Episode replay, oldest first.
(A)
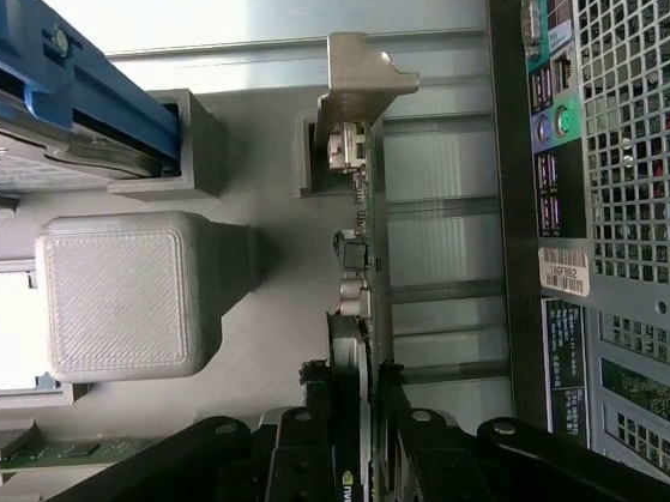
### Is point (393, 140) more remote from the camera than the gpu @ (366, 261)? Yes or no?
Yes.

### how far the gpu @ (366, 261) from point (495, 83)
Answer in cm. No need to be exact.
11

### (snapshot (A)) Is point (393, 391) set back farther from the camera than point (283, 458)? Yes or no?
Yes.

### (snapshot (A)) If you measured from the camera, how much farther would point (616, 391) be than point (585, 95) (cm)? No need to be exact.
3

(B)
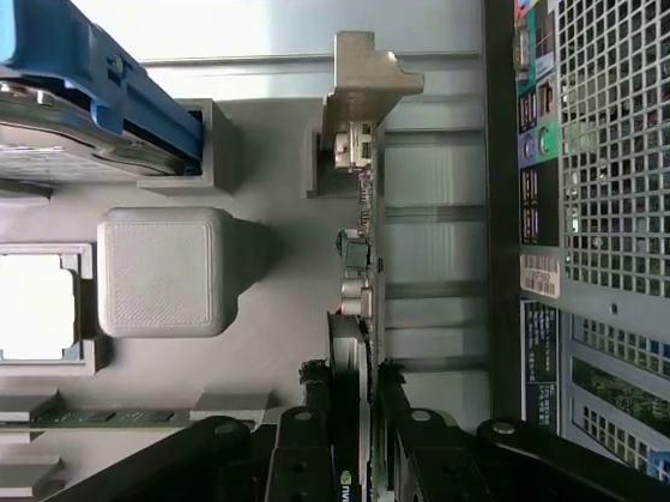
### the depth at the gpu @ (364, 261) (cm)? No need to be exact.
15

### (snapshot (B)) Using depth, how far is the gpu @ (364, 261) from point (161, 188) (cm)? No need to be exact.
10

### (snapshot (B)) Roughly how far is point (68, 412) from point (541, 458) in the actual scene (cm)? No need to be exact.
22

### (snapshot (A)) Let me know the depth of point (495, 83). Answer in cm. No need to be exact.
20

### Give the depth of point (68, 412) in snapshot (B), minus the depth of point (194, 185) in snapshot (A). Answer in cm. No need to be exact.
6

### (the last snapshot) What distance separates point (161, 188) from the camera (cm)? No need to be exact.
20

